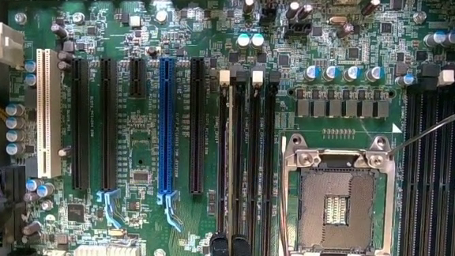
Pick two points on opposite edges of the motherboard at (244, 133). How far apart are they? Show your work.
True span ~ 26.8 cm
Endpoints: (21, 138), (409, 130)
Span in the image = sqrt((409 - 21)**2 + (138 - 130)**2) = 388 px
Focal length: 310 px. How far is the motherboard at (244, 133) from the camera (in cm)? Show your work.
Depth = focal length * true span / span in the image = 310 * 26.8 / 388 = 21.4 cm
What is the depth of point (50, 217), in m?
0.224
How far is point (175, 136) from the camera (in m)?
0.216
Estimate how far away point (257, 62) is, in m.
0.210
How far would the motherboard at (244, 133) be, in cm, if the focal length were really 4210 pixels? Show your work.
Depth = focal length * true span / span in the image = 4210 * 26.8 / 388 = 290.8 cm
